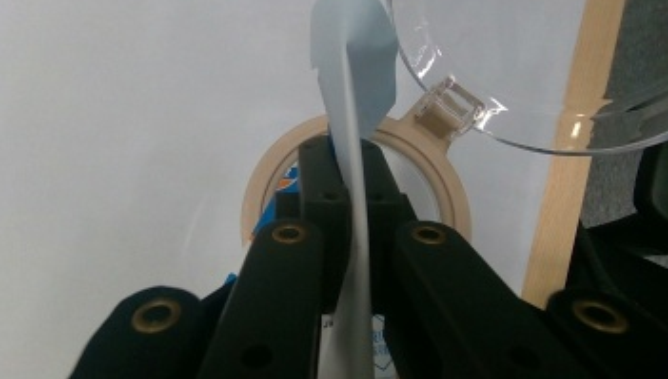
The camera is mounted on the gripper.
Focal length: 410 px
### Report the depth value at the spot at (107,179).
Approx. 22.3 cm.

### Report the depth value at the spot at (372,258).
Approx. 8.9 cm.

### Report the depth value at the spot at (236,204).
Approx. 23.1 cm.

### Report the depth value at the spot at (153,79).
Approx. 23.5 cm.

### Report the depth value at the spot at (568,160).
Approx. 26.7 cm.

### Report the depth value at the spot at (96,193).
Approx. 22.1 cm.

